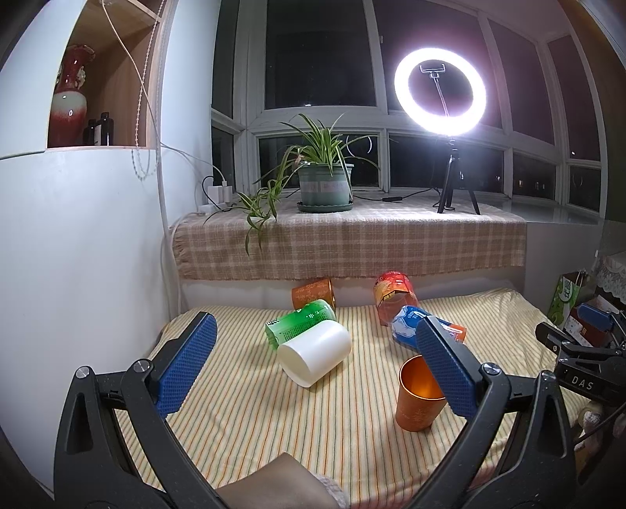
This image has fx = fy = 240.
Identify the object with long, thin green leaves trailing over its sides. It is a potted spider plant.
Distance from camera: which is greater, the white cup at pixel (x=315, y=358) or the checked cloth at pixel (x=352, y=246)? checked cloth
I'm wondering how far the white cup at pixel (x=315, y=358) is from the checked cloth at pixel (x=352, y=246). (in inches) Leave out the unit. 10.5
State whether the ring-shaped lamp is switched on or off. The ring-shaped lamp is switched on.
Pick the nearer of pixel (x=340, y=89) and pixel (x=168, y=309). pixel (x=168, y=309)
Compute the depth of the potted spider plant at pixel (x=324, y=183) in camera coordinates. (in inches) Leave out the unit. 21.8
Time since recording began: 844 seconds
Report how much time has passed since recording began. 844 seconds
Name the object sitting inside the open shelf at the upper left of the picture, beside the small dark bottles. It is a red and pale decorated vase.
